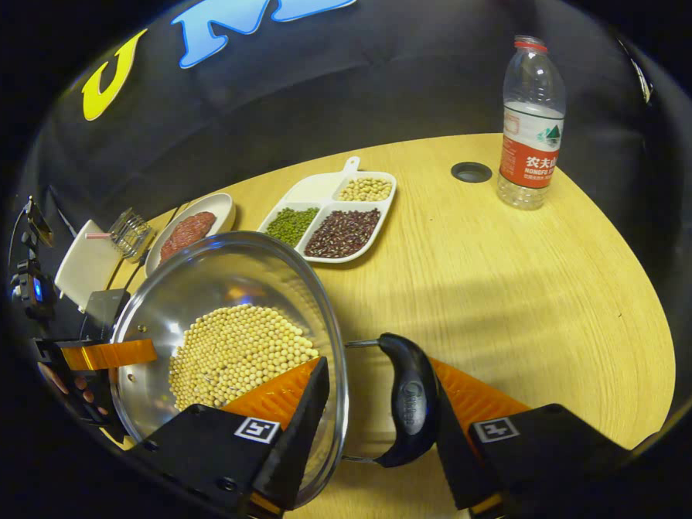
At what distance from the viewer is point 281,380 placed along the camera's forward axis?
11.2cm

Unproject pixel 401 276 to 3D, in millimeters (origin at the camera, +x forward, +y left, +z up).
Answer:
(208, -47, -17)

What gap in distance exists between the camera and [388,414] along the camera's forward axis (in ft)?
0.441

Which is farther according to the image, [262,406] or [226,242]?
[226,242]

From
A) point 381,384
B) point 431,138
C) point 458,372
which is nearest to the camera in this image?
point 458,372

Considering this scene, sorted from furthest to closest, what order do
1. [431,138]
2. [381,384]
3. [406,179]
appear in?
[431,138]
[406,179]
[381,384]

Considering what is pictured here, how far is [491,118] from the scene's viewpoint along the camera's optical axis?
0.329 metres

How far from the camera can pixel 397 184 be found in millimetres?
306

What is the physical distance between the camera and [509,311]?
15.3cm

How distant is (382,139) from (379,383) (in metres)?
0.431

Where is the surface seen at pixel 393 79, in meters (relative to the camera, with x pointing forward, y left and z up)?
(0.306, -0.066, 0.343)

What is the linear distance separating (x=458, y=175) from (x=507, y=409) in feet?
0.986

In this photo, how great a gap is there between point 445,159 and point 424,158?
3.5 centimetres

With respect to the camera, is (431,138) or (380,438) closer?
(380,438)

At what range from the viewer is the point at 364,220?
25.8 centimetres

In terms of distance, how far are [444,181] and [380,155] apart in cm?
14.9

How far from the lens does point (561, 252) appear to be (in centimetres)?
16.4

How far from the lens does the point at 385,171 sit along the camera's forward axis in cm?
33.8

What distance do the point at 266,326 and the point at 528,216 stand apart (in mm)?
284

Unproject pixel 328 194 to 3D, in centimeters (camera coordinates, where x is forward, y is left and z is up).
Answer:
(31.4, 2.5, 9.6)

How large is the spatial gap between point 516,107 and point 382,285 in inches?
8.78

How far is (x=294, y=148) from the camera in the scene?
0.432 meters
